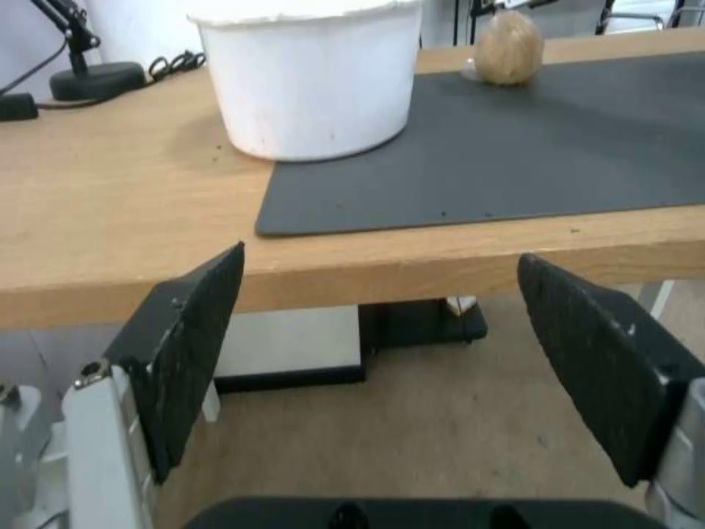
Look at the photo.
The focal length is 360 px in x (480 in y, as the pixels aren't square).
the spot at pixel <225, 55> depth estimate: 0.287 m
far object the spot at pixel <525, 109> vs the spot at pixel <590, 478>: the spot at pixel <590, 478>
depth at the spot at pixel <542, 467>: 0.968 m
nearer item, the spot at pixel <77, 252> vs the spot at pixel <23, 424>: the spot at pixel <23, 424>
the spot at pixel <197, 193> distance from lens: 0.302 m
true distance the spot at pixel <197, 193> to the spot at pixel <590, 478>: 1.104 m
